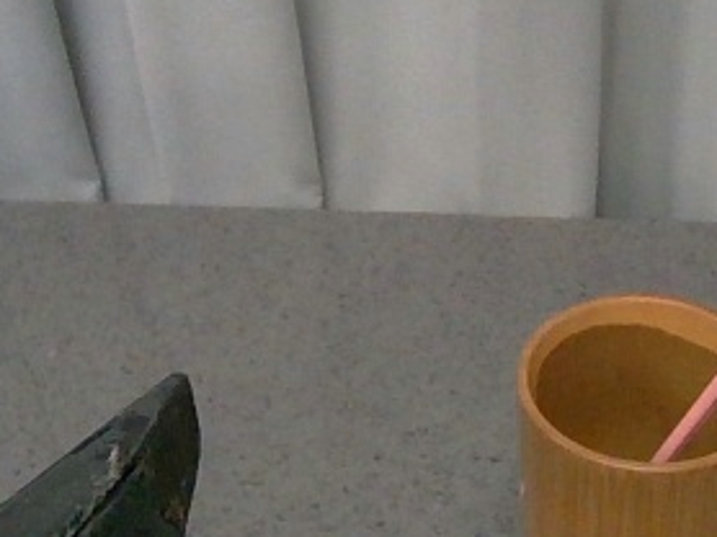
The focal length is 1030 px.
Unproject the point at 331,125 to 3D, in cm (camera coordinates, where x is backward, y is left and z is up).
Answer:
(-64.8, 1.6, 9.0)

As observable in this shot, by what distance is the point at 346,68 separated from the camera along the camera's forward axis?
0.621 metres

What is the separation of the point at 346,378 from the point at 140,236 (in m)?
0.188

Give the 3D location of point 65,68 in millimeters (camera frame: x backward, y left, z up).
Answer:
(-641, 174, 122)

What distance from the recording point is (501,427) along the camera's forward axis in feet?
1.609

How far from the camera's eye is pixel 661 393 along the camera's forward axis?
0.366 meters

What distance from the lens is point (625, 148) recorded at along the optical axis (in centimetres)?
63.1

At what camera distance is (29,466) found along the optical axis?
0.505m

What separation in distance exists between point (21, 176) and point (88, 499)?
0.631m

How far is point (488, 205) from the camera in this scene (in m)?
0.631

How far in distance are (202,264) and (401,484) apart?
0.210 metres

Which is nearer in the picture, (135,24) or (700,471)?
(700,471)

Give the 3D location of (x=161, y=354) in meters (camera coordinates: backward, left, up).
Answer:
(-0.558, 0.100, -0.043)

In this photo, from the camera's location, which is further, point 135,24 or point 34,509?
point 135,24

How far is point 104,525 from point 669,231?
564mm

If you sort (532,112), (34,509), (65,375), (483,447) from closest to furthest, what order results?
(34,509)
(483,447)
(65,375)
(532,112)

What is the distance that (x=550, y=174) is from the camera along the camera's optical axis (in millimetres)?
616

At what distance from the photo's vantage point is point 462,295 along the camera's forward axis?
0.573m

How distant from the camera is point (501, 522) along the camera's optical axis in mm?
446

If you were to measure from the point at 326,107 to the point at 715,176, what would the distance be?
245mm

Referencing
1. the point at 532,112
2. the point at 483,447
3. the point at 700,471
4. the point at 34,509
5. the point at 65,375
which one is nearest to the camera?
the point at 34,509

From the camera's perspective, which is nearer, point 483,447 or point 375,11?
point 483,447

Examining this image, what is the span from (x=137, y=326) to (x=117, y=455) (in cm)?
49.9
